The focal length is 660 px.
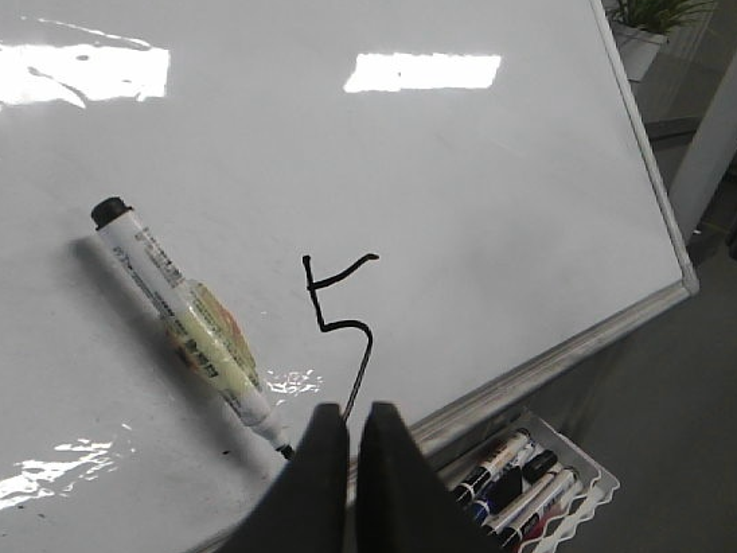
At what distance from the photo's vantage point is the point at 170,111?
0.291 meters

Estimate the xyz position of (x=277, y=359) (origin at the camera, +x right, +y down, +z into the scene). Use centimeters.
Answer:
(-4.1, 3.8, 30.3)

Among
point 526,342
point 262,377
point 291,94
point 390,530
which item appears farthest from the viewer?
point 526,342

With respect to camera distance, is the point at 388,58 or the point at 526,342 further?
the point at 526,342

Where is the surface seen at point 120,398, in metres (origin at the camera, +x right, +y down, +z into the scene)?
(-0.094, 0.046, 0.251)

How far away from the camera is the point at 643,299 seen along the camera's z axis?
1.900ft

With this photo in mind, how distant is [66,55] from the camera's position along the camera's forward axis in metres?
0.263

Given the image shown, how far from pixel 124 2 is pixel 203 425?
0.184m

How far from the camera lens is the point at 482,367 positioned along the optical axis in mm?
412

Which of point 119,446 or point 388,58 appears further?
point 388,58

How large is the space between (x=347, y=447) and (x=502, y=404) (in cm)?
33.0

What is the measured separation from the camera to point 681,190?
65.8 centimetres

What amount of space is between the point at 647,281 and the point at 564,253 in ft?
0.430

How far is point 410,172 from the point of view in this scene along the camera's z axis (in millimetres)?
399

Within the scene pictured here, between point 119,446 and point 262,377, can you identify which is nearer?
point 119,446

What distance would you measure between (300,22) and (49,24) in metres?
0.138

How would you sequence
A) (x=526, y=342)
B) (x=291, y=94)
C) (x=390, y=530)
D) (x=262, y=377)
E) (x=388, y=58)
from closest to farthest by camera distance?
(x=390, y=530)
(x=262, y=377)
(x=291, y=94)
(x=388, y=58)
(x=526, y=342)

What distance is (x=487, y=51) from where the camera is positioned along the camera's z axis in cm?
48.8

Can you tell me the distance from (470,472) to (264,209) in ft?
1.137

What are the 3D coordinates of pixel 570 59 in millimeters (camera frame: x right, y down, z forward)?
(176, -188, 578)

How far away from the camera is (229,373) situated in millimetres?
263

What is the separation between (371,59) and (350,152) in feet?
0.224

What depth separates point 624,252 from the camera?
57.2 cm
